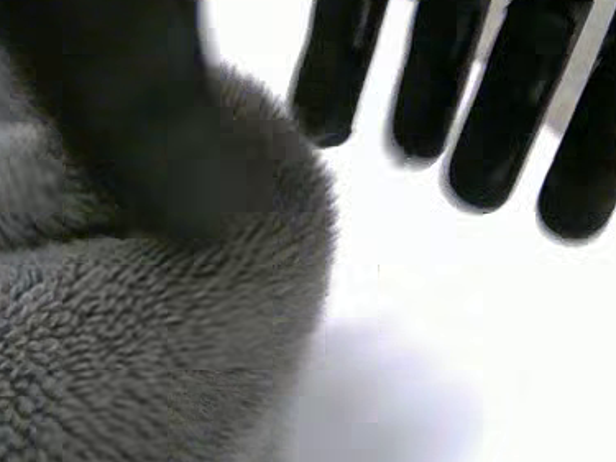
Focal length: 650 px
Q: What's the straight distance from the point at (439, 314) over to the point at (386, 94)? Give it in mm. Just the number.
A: 237
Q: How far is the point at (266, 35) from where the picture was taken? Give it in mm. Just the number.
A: 562
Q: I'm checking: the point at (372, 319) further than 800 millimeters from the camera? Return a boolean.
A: false
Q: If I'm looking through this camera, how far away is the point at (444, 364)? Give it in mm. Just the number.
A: 333
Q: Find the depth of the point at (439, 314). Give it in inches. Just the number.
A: 14.1
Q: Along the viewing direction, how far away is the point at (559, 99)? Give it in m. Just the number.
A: 0.595
